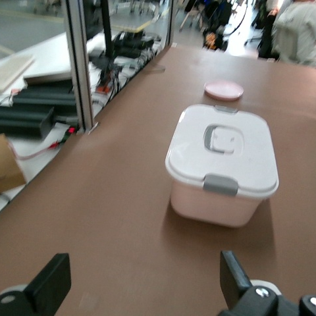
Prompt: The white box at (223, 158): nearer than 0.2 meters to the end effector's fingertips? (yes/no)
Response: No

